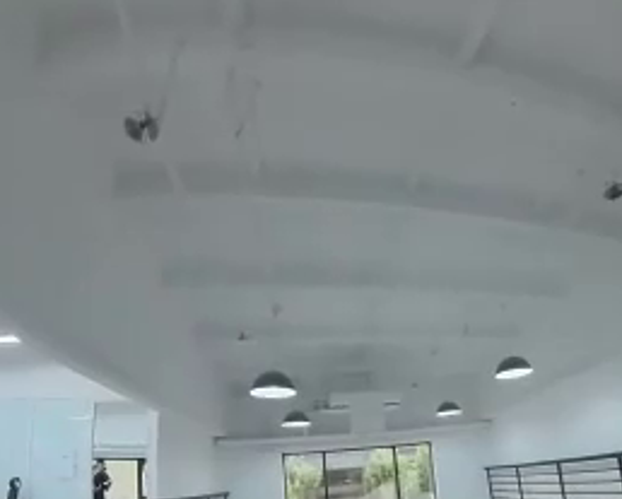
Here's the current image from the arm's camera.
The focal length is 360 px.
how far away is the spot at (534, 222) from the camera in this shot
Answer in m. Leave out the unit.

3.51

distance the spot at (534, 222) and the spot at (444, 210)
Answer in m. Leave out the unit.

1.02

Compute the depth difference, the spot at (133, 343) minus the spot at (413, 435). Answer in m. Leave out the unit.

-2.67

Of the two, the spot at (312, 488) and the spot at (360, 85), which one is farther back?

spot at (312, 488)

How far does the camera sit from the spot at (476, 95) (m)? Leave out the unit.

2.60

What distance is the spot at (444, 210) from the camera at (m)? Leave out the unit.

3.60

